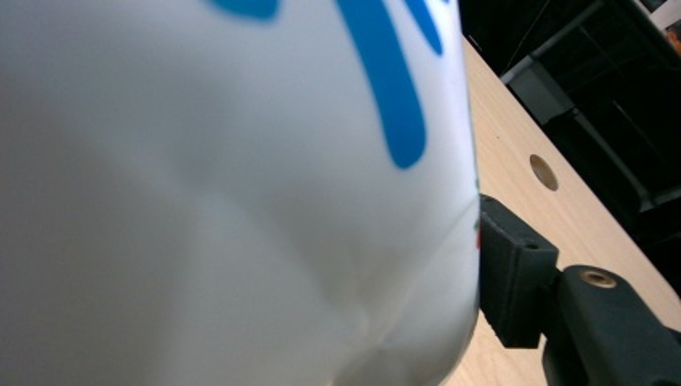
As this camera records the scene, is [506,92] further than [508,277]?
Yes

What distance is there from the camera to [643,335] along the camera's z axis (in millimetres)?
57

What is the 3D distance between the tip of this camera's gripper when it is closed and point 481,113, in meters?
0.330

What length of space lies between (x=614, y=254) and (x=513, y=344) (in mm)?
430

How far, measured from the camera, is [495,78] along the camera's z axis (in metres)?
0.466

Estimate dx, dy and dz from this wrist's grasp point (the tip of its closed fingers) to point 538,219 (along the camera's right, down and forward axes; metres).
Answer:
(0.190, 0.020, 0.236)

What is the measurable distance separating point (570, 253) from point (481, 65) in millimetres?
258

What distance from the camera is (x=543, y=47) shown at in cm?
143.1

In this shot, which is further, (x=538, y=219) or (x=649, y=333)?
(x=538, y=219)

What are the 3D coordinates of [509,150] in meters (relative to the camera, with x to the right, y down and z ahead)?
(0.189, -0.047, 0.386)

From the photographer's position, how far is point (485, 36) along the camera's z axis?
67.73 inches

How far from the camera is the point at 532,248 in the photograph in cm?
7.7

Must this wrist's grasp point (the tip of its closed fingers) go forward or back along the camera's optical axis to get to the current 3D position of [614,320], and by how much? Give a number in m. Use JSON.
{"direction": "back", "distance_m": 0.053}

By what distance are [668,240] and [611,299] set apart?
5.353 feet

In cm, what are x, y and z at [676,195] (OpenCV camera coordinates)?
(114.6, 0.9, 118.1)

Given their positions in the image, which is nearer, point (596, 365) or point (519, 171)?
point (596, 365)

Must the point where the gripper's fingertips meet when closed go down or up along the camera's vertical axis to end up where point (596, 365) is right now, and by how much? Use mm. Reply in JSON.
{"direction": "down", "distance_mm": 21}

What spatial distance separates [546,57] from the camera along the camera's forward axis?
1446 millimetres

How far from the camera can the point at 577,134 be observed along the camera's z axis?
1112 millimetres

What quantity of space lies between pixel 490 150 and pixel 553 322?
31.7 centimetres

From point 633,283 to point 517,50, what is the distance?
1.519m

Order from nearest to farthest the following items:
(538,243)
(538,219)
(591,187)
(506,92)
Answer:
(538,243) → (538,219) → (506,92) → (591,187)

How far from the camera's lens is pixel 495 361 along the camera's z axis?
0.230m

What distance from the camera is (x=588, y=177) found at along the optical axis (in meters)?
1.011

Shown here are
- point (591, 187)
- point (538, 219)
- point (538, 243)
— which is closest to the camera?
point (538, 243)

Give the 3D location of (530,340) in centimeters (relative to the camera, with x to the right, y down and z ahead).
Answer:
(4.4, 3.4, 8.0)
